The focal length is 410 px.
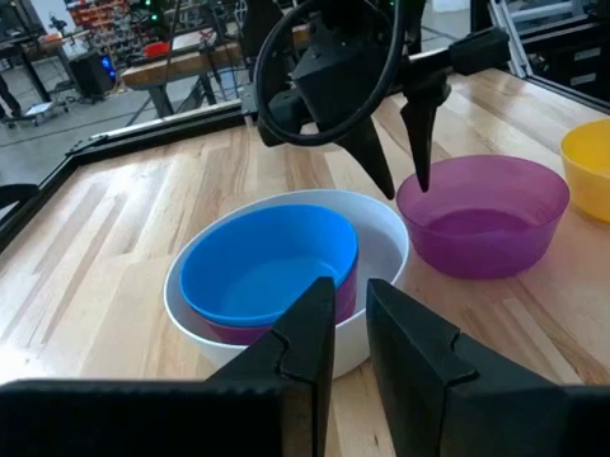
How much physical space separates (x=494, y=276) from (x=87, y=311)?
34.9cm

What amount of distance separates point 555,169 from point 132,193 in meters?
0.532

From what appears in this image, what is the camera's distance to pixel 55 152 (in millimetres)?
3006

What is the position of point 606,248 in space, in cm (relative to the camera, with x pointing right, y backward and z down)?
(23.3, -30.9, 1.5)

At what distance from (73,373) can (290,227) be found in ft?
0.657

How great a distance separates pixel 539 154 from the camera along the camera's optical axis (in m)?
0.449

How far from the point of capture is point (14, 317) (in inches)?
15.40

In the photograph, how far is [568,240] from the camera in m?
0.324

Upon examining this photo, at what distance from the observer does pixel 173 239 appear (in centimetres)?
45.5

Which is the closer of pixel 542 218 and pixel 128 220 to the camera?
pixel 542 218

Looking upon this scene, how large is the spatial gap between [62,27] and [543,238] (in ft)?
13.792

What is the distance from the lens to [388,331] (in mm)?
83

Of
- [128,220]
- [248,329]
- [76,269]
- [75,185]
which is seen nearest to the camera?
[248,329]

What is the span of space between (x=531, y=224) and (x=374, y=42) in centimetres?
20.9

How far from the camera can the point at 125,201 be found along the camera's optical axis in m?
0.572

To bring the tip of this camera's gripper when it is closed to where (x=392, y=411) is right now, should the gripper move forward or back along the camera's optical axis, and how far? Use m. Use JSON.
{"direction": "back", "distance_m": 0.026}

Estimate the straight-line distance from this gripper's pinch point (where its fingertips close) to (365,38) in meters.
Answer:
0.195

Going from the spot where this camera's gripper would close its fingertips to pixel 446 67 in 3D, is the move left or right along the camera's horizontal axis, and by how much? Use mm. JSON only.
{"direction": "right", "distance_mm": 81}

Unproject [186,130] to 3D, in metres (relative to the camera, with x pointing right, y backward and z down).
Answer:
(-0.215, -0.752, -0.178)

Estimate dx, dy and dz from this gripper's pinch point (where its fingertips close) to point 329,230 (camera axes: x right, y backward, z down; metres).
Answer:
(0.006, -0.204, -0.019)

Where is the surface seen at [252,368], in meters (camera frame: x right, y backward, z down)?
(-0.008, -0.062, 0.021)

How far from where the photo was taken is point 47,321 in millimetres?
374

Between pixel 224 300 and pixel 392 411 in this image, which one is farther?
pixel 224 300

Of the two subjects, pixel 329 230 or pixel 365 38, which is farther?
pixel 329 230

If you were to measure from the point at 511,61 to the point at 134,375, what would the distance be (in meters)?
0.734

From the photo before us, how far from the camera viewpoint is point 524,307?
278 mm

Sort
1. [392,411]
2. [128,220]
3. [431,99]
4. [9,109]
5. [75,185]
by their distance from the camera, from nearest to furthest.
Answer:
[392,411] < [431,99] < [128,220] < [75,185] < [9,109]
